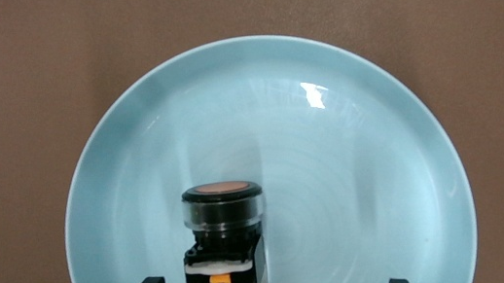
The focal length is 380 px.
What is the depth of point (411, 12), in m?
0.18
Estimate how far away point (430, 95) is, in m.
0.18
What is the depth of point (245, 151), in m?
0.18
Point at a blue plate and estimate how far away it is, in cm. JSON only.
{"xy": [359, 171], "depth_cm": 18.0}
